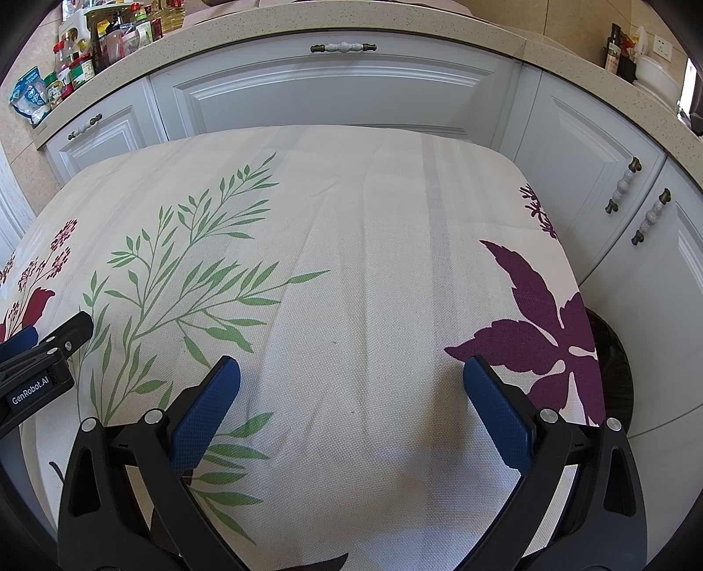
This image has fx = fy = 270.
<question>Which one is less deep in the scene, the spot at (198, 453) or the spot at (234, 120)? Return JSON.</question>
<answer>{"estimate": "spot at (198, 453)"}</answer>
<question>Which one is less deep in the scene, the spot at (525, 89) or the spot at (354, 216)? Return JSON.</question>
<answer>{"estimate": "spot at (354, 216)"}</answer>
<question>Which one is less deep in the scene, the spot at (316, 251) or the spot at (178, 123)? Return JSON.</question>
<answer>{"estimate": "spot at (316, 251)"}</answer>
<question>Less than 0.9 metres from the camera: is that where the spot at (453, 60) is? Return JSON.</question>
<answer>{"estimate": true}</answer>
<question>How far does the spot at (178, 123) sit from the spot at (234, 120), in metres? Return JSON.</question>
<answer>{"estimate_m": 0.131}</answer>
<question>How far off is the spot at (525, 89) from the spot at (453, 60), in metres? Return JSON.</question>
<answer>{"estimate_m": 0.192}</answer>
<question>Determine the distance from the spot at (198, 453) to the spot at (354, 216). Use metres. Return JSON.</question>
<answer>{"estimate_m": 0.150}</answer>
